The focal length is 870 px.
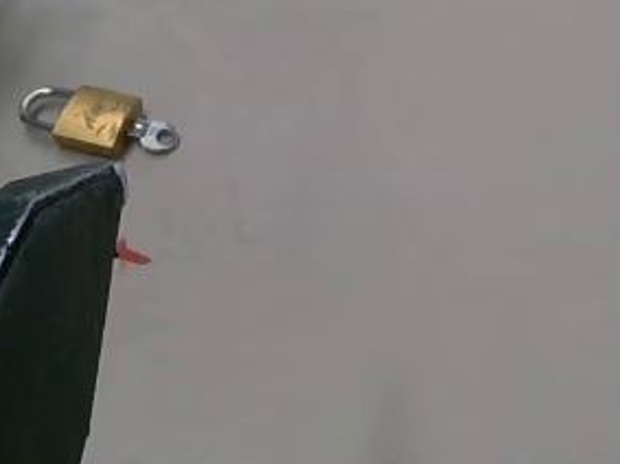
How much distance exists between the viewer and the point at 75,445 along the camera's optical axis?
0.083 meters

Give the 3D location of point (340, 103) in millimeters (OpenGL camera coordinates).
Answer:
(12, 45, -299)

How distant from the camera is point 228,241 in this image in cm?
26.8

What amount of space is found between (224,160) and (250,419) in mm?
88

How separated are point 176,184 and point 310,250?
0.162ft

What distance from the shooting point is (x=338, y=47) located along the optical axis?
314mm

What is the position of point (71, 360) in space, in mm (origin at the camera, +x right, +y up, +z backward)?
(-22, -12, -84)

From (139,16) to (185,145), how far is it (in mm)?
66

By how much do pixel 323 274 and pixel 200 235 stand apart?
40 millimetres

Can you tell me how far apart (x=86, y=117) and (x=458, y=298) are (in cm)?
13.3

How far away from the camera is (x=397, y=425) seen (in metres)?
0.237

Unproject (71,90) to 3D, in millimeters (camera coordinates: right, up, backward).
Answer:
(-82, 49, -297)

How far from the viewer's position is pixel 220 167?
0.930ft

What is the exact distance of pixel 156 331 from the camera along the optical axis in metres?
0.252

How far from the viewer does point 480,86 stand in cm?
30.7

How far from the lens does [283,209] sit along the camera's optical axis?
0.902 ft

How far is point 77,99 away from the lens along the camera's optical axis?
289 mm
